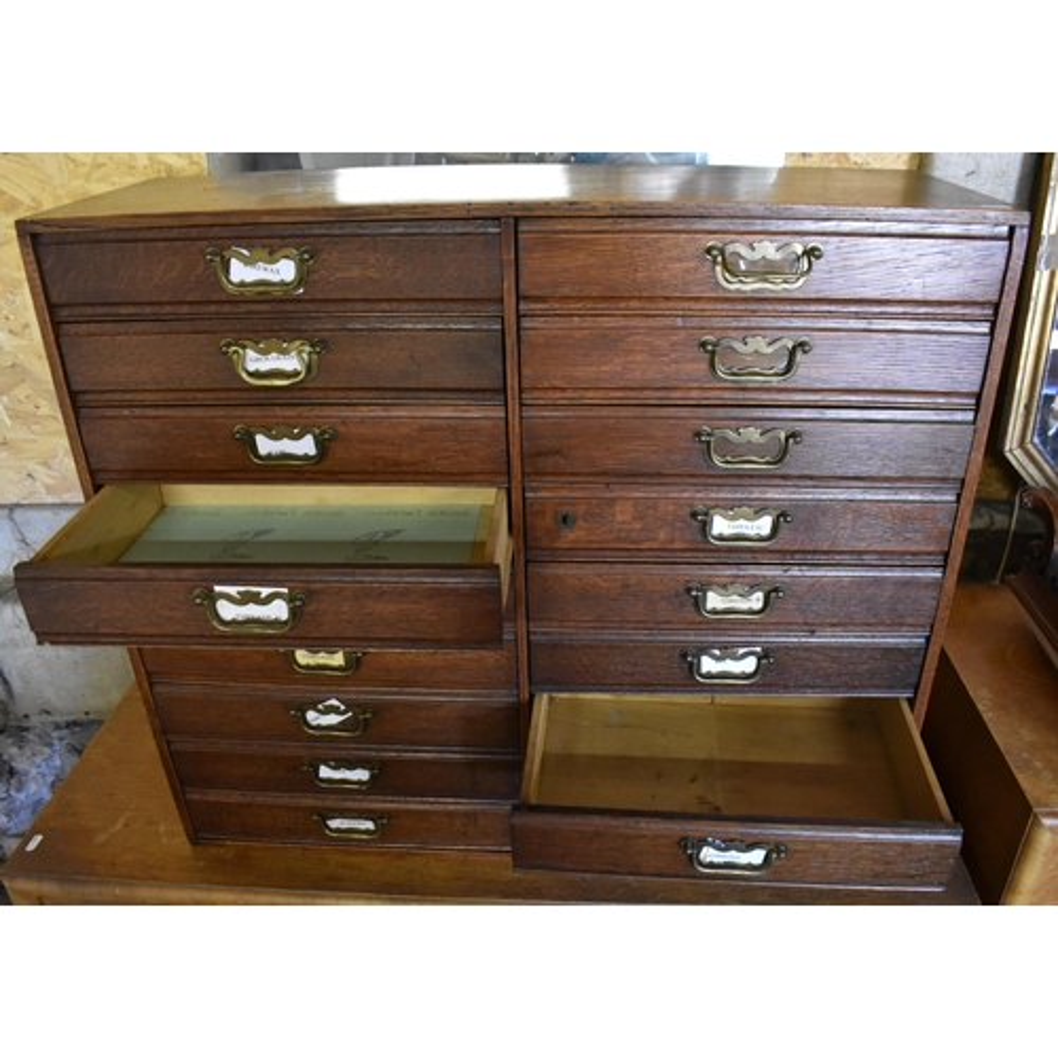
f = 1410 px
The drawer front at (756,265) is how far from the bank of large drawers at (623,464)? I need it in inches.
About 8 inches
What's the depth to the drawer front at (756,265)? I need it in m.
About 1.19 meters
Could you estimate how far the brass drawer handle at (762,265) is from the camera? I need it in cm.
About 119 centimeters
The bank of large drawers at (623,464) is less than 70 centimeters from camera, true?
No
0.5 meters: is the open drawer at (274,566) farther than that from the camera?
Yes
